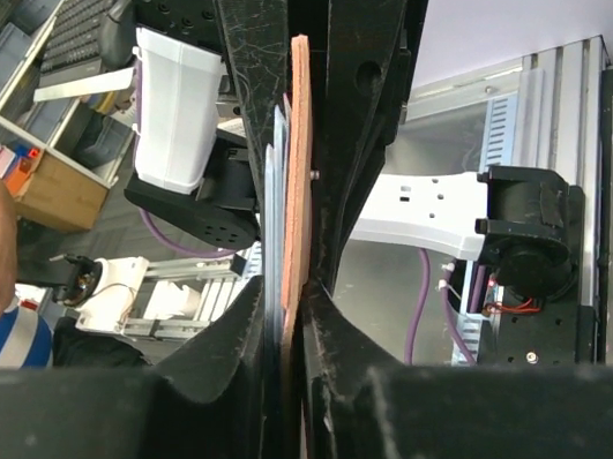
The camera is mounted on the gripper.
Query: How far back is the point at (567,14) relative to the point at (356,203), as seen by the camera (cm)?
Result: about 40.9 cm
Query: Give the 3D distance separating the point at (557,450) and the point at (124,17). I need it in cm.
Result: about 57.1 cm
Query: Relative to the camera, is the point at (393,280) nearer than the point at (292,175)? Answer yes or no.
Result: no
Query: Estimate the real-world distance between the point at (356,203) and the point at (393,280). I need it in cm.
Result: about 45.4 cm
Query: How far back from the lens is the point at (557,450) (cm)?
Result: about 3.1 cm
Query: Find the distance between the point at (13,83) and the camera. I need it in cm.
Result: about 319.5 cm
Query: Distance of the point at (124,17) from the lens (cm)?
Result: about 50.9 cm
